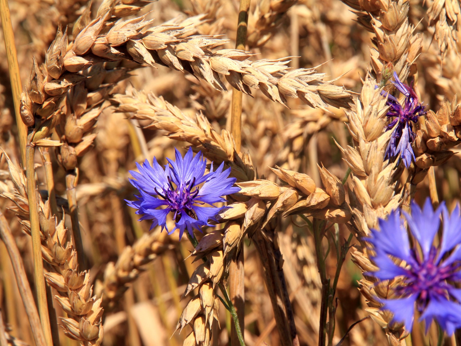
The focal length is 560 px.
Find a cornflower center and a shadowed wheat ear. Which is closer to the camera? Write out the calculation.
Cornflower center: at (428, 280), depth ≈ 14.9 cm
Shadowed wheat ear: at (166, 54), depth ≈ 19.0 cm
Compare the depths: 14.9 < 19.0
Answer: cornflower center
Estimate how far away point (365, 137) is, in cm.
17.2
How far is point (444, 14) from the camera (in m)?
0.22
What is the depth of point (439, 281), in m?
0.15
